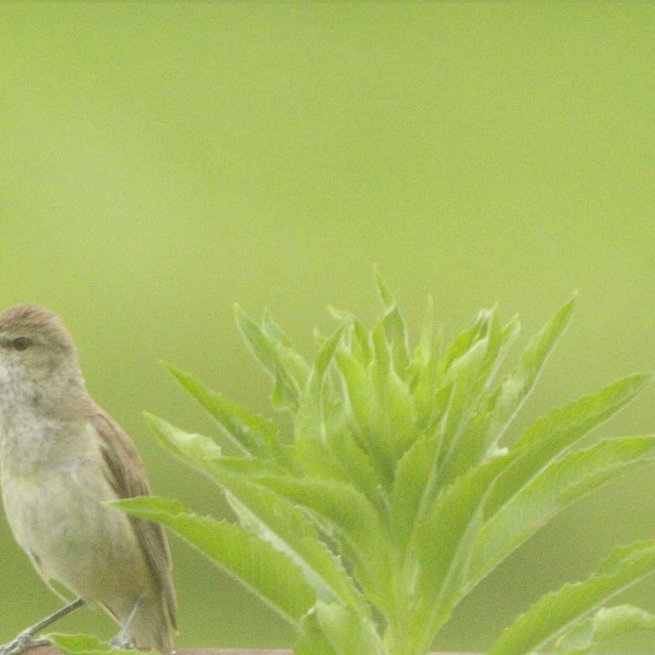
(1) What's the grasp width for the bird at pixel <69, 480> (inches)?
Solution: About 2.0 in across.
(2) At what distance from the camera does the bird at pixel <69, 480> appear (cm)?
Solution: Estimated at 85.6 cm.
